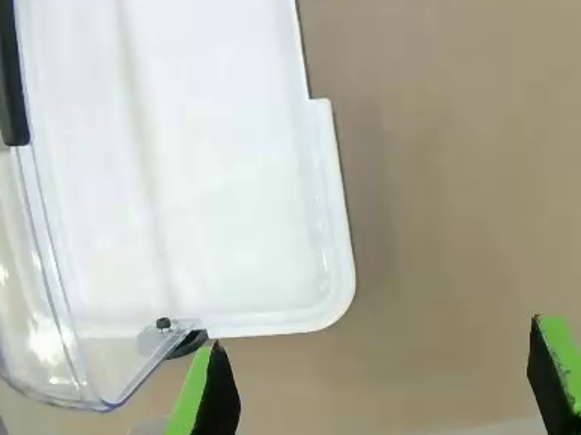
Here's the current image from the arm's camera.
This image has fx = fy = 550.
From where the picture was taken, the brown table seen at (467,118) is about 39.8 cm away.
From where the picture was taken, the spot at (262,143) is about 42.0 cm away.
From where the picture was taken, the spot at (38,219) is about 26.4 cm away.
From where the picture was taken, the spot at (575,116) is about 38.2 cm away.
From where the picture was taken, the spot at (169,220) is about 44.7 cm away.
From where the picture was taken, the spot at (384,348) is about 45.3 cm away.
